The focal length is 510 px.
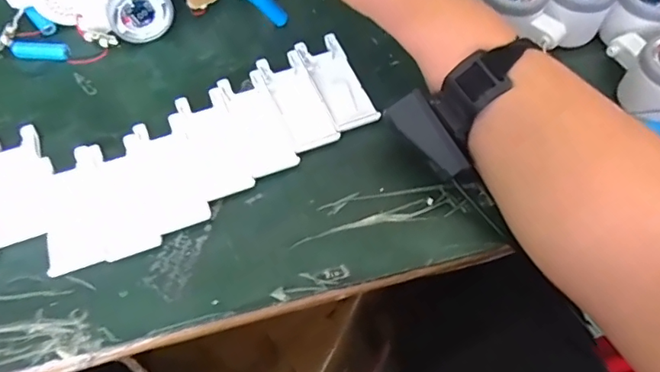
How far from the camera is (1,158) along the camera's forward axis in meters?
0.409

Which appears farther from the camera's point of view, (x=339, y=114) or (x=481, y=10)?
(x=339, y=114)

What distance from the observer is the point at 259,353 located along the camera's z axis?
841 millimetres

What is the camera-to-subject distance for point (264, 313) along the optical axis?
353 millimetres

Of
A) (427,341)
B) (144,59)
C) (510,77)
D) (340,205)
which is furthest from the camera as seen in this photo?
(427,341)

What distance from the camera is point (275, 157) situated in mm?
412

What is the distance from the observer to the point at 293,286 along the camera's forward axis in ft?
1.189

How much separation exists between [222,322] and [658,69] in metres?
0.376

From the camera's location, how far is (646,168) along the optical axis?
0.986ft

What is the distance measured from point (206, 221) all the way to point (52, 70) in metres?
0.223

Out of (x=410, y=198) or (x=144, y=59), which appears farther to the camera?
(x=144, y=59)

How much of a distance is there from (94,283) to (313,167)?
0.182 m

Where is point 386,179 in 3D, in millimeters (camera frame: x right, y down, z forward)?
(44, -5, 403)

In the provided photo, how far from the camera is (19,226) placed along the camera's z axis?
38.1 cm

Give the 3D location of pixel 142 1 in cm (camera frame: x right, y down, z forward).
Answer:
(-16.9, -16.6, 45.9)

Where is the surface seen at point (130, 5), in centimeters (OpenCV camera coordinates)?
(-17.7, -15.9, 45.3)

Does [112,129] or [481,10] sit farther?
[112,129]

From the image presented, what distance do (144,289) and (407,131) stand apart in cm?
21.9

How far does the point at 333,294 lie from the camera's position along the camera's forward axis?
14.31 inches

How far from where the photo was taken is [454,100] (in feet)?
1.203

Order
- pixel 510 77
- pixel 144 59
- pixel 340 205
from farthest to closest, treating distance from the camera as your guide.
pixel 144 59, pixel 340 205, pixel 510 77

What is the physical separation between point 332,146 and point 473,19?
0.465 feet

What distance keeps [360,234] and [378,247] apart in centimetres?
1.6
